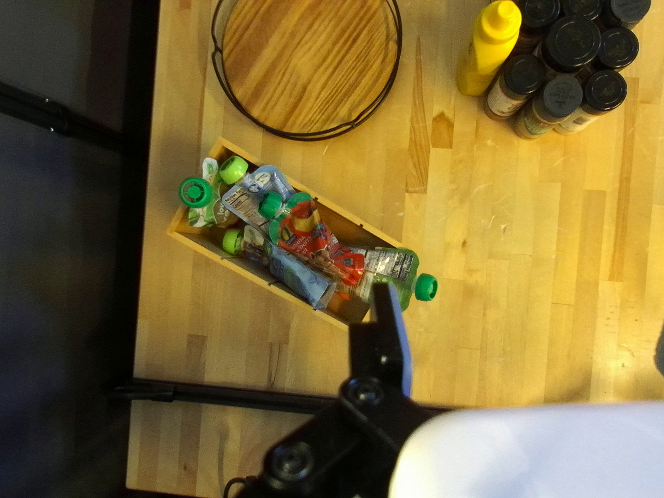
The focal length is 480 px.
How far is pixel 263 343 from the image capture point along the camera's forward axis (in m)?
0.661

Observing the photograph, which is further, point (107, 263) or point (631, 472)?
point (107, 263)

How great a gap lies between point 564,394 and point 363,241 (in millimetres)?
327

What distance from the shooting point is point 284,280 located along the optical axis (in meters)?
0.589

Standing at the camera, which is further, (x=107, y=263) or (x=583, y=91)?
(x=107, y=263)

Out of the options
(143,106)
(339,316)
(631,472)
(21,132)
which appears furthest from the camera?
(143,106)

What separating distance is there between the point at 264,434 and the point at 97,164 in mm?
524

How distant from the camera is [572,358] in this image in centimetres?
61.9

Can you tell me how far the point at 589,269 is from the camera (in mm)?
618

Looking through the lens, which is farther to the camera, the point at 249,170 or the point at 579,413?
the point at 249,170

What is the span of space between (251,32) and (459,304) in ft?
1.477

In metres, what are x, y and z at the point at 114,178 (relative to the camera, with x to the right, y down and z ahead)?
(-0.386, -0.125, 0.864)

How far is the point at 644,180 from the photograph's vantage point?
0.612 metres

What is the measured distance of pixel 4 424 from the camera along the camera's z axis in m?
0.633

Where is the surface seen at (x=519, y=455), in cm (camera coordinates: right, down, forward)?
(2.8, 3.1, 7.1)

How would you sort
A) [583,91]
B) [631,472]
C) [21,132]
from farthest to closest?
[21,132] → [583,91] → [631,472]

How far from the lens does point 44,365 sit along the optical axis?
706 millimetres

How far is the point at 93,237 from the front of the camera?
2.673 feet

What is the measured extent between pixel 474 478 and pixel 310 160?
608 millimetres

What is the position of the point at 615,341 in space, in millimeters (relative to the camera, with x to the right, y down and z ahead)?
(363, 118, 614)

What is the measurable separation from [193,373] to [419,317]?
0.320 meters

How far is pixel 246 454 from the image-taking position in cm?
66.4
